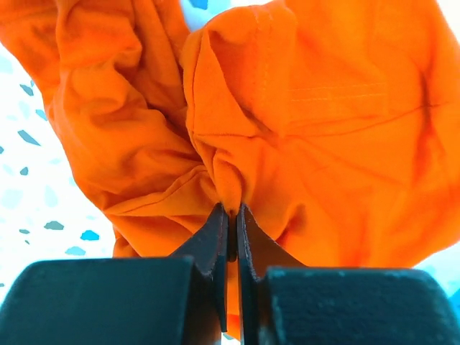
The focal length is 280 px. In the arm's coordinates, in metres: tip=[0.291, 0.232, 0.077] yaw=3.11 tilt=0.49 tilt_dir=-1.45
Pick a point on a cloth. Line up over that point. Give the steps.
Cloth: pixel (310, 111)
Spot straight below the gripper: (240, 169)
Offset right in the image ≈ 0.045 m
Offset up in the image ≈ 0.043 m
Image right, in the arm's axes = (cos(yaw), sin(yaw)) = (cos(3.11), sin(3.11)) = (-1.000, 0.032)
Image up, in the arm's axes = (-sin(yaw), cos(yaw)) = (-0.032, -1.000)
Move = offset right · image right + offset up · image up = 0.045 · (-1.000, 0.032) + 0.043 · (-0.032, -1.000) = (-0.046, -0.042) m
Target = tip + move = (0.291, 0.232) + (-0.046, -0.042) = (0.245, 0.190) m
Distance to move = √((-0.046)² + (-0.042)²) = 0.062 m
Lined up to begin with (within 0.02 m)? 0.062 ≥ 0.02, so no
